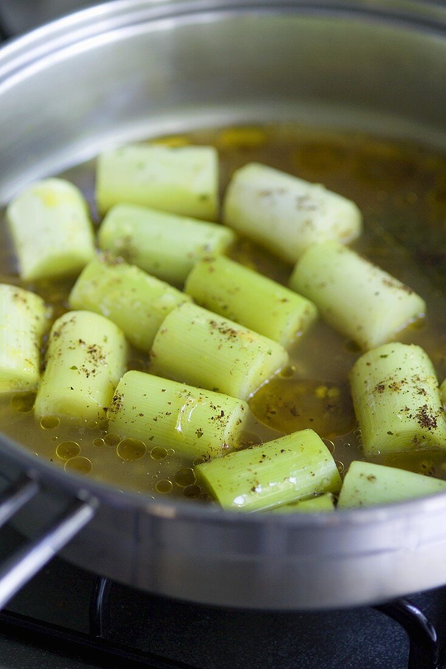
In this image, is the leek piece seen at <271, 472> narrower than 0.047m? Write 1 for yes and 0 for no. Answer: 1
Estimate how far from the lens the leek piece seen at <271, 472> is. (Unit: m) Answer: around 0.424m
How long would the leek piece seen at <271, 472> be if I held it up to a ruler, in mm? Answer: around 52mm
